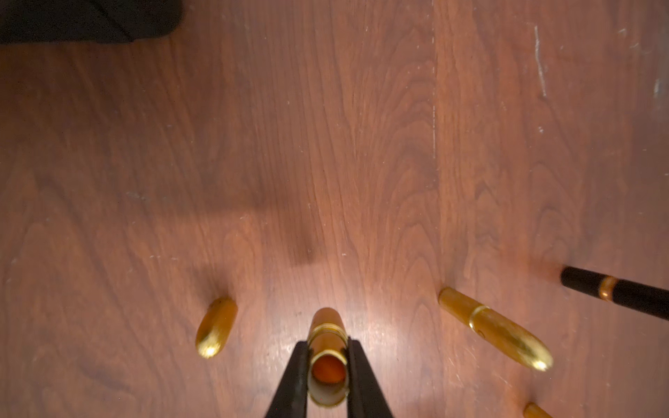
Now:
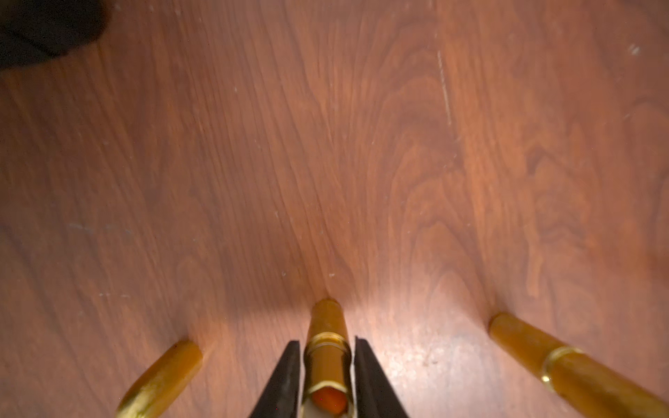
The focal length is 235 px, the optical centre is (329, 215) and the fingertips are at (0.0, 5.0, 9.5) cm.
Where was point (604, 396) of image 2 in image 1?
[499, 328]
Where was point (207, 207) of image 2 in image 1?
[255, 193]
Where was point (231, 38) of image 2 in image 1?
[290, 60]
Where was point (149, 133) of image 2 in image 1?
[210, 124]
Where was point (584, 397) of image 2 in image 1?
[489, 330]
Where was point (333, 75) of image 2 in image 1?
[362, 107]
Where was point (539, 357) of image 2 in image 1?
[468, 312]
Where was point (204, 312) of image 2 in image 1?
[243, 276]
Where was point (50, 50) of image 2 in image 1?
[127, 33]
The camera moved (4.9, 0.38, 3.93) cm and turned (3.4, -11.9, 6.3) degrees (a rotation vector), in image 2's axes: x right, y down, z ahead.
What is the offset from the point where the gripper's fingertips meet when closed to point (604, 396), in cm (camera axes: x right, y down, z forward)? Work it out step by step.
In image 1: (499, 328)
Lens distortion: small
Without the rotation = (499, 328) rotated by (-3.4, 11.9, -6.3) degrees = (613, 345)
Disparity in y = 345 - 396 = -51 px
Pixels from centre = 345 - 215 = 130 px
Depth = (focal length * move down - pixels from centre * move ahead) / disparity = (235 * 0.38 - 130 * 3.93) / (-51) = (89.3 - 510.9) / (-51) = -421.6 / (-51) = 8.3 cm
Right of the camera: about 9.8 cm
Down from the camera: about 6.0 cm
From the fingertips = (right, down, depth) - fingertips = (9.8, 6.0, 8.3) - (0.0, 5.0, 9.5) = (9.8, 1.0, -1.2) cm
Would closing now pinch that exact spot? no
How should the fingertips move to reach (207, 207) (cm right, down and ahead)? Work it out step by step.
In image 1: (255, 193)
Lens distortion: small
Without the rotation = (255, 193) rotated by (-3.4, 11.9, -6.3) degrees = (305, 213)
Disparity in x = 305 - 207 = 98 px
Pixels from centre = 305 - 329 = -24 px
Depth = (focal length * move right - pixels from centre * move ahead) / disparity = (235 * 4.9 - (-24) * 3.93) / 98 = (1151.5 - (-94.32)) / 98 = 1245.82 / 98 = 12.7 cm
Right of the camera = (x - centre x) * depth / focal length = (207 - 329) * 12.7 / 235 = -6.6 cm
Down from the camera = (y - centre y) * depth / focal length = (207 - 215) * 12.7 / 235 = -0.4 cm
From the fingertips = (right, down, depth) - fingertips = (-6.6, -0.4, 12.7) - (0.0, 5.0, 9.5) = (-6.6, -5.4, 3.2) cm
Would closing now pinch that exact spot? no
